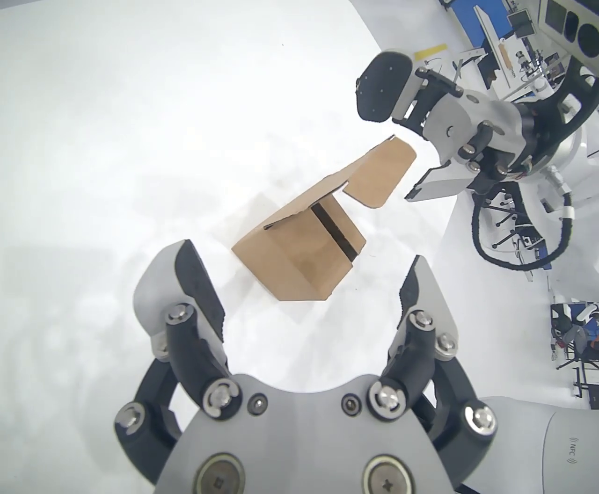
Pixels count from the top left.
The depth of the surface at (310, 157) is 32.1 centimeters.
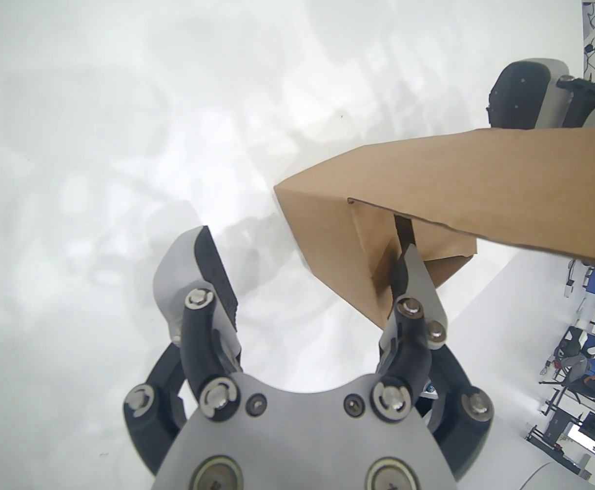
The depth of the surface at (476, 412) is 6.2 centimeters.
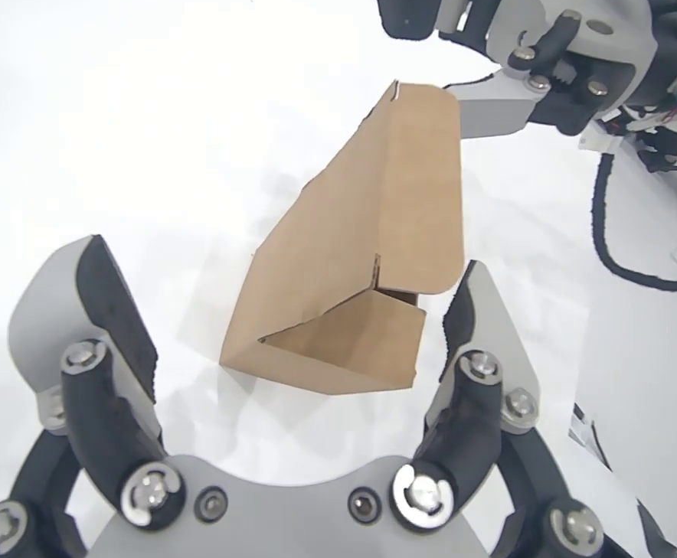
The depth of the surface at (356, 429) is 25.0 centimeters.
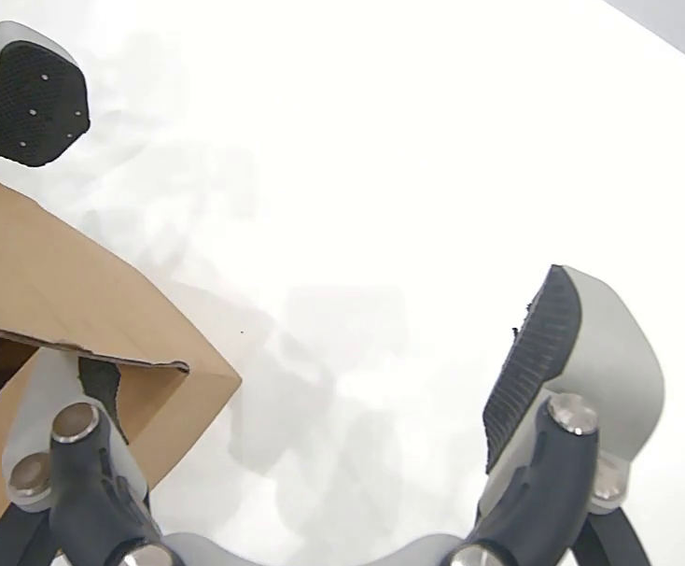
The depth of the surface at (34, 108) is 18.2 centimeters.
